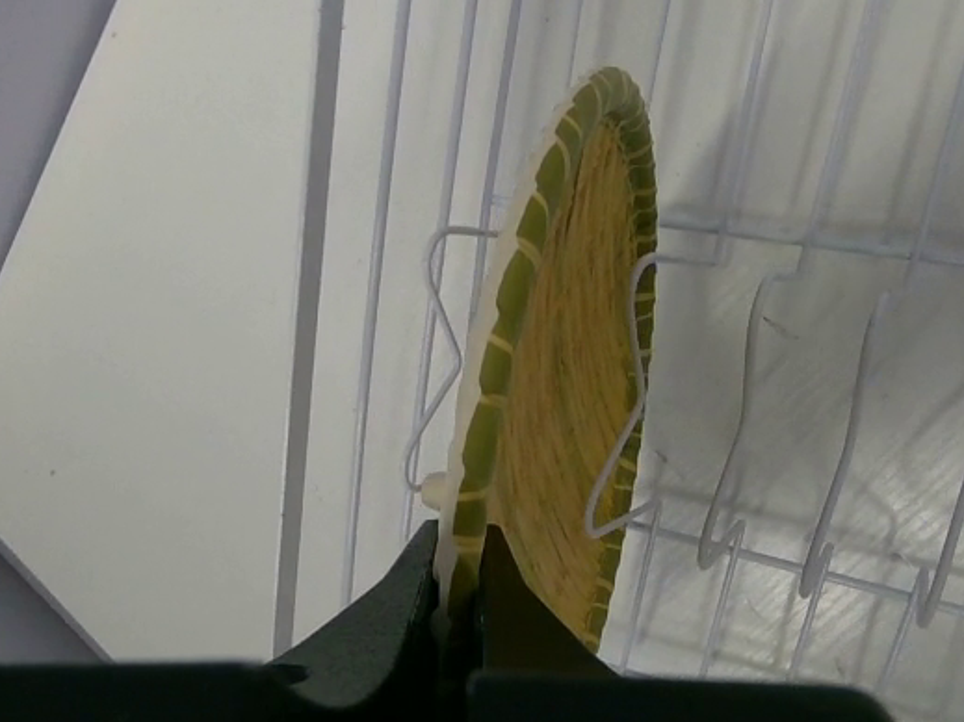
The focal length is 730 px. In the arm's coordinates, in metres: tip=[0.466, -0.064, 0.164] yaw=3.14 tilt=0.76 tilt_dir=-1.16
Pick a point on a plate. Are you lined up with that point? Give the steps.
Plate: at (573, 370)
Where the gripper would land if it went straight down: (511, 502)
Gap right in the picture: about 0.006 m
Gap up in the picture: about 0.030 m
Picture right, in the arm's axes = (cos(yaw), sin(yaw)) = (cos(3.14), sin(3.14)) = (-1.000, 0.002)
Picture up, in the arm's axes = (-sin(yaw), cos(yaw)) = (-0.002, -1.000)
Move = gap right * picture right + gap up * picture up = 0.006 * (-1.000, 0.002) + 0.030 * (-0.002, -1.000) = (-0.006, -0.030) m
New position = tip + move = (0.466, -0.064) + (-0.006, -0.030) = (0.460, -0.094) m
Length of the move = sqrt((-0.006)^2 + (-0.030)^2) = 0.031 m
Lined up (within 0.02 m)? 0.031 >= 0.02, so no
